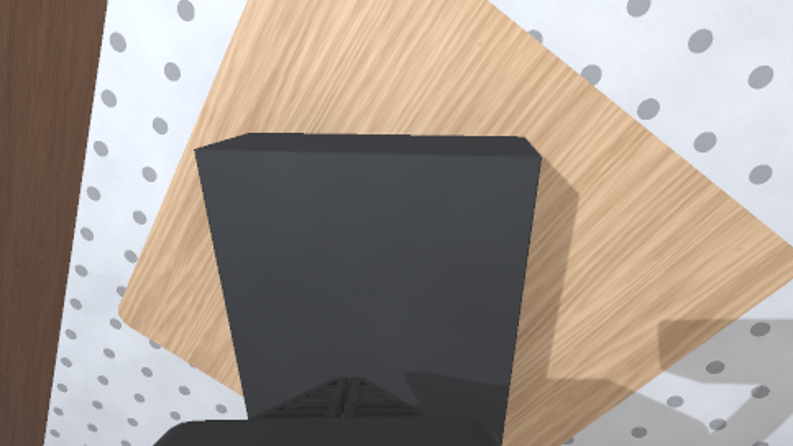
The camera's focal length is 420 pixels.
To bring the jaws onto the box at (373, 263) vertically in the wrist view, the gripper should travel 4.6 cm up.
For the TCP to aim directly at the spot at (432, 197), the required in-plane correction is 3.5 cm right and 7.6 cm up.
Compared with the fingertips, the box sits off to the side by 1.0 cm right.
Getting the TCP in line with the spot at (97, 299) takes 19.7 cm left and 0.5 cm up.
